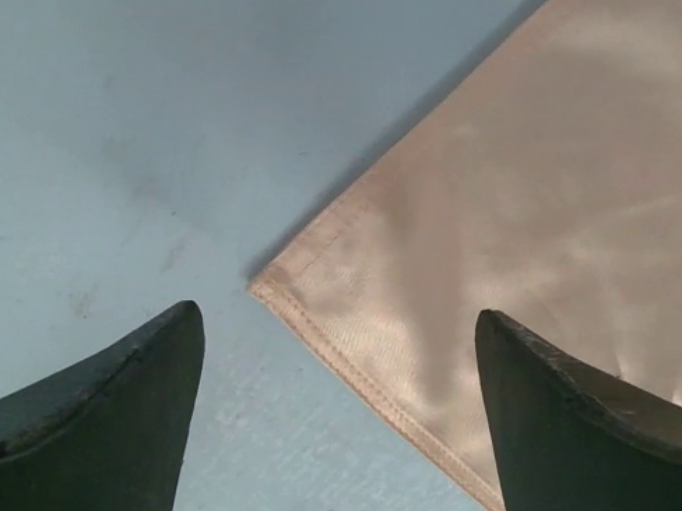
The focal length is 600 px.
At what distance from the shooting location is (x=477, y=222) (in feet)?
0.576

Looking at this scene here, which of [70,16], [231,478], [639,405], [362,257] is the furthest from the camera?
[231,478]

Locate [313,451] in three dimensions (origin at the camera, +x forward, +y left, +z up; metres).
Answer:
(0.200, 0.009, -0.065)

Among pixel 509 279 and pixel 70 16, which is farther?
pixel 509 279

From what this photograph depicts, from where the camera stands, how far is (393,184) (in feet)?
0.555

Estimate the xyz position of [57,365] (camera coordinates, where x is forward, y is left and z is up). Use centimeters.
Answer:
(18.0, 8.5, -3.3)

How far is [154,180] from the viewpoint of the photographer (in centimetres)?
16.3

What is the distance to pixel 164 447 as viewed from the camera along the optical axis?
122 millimetres

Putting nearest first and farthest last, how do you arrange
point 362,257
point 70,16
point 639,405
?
point 639,405, point 70,16, point 362,257

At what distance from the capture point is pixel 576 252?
182 millimetres

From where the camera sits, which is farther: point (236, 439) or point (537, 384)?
point (236, 439)

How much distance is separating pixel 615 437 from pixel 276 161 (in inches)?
4.49

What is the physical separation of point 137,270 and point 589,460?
131 millimetres

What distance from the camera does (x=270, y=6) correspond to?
150 mm

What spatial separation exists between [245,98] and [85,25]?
4.2 cm

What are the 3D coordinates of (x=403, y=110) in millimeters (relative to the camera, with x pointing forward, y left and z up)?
(162, -17, 39)

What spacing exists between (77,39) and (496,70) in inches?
4.25

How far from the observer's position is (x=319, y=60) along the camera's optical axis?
155 millimetres

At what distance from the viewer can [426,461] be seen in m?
0.206

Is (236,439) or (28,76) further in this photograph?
(236,439)

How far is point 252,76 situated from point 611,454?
0.400 ft

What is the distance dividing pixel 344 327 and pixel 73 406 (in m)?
0.106

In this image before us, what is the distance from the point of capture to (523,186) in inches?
6.80
